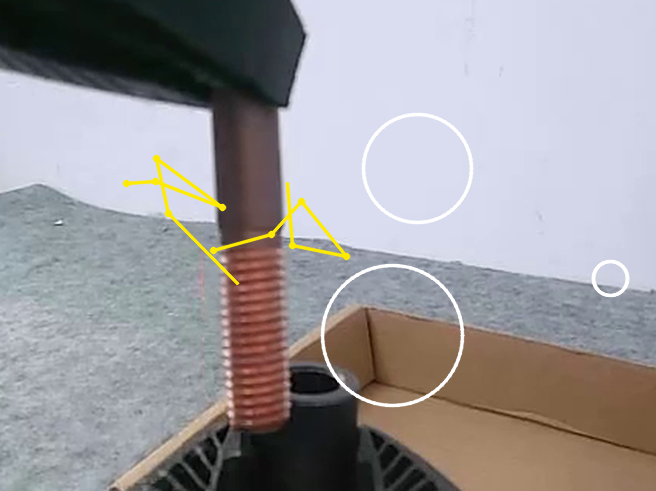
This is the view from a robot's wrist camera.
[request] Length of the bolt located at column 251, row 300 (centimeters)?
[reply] 4.7 cm
